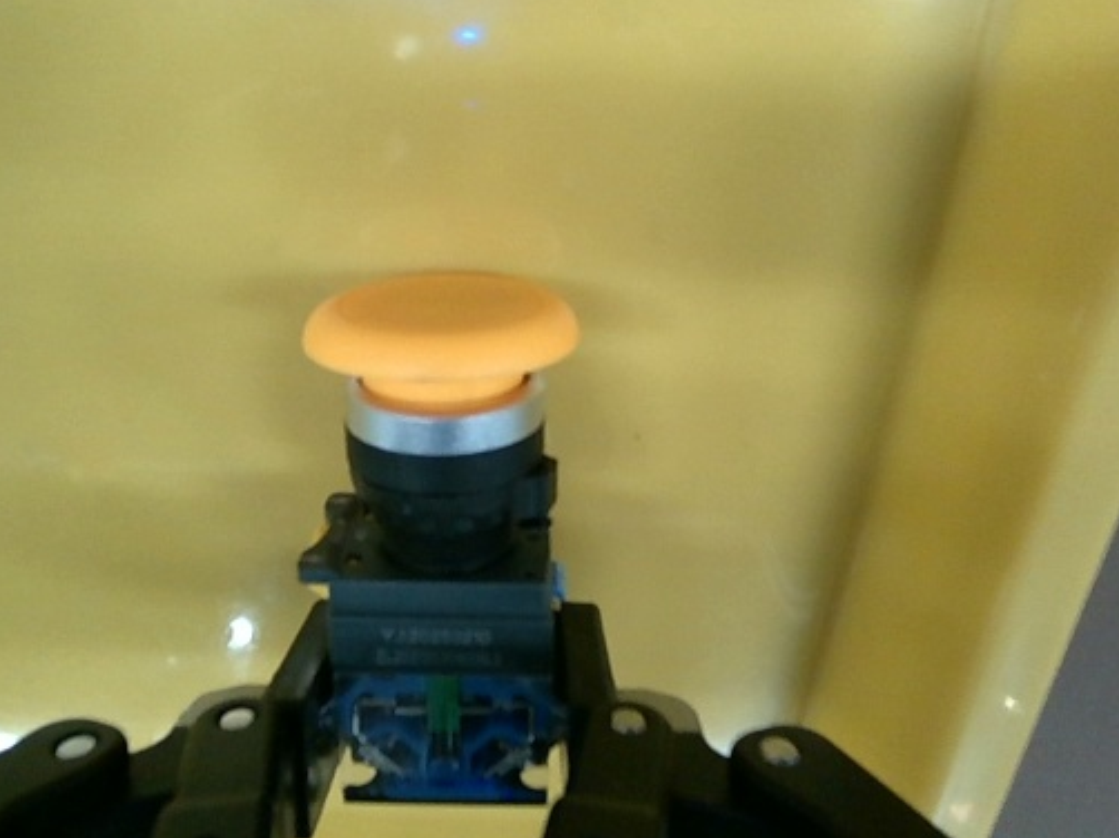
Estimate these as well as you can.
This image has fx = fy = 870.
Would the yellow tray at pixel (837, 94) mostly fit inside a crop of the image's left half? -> no
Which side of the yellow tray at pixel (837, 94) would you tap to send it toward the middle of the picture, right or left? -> right
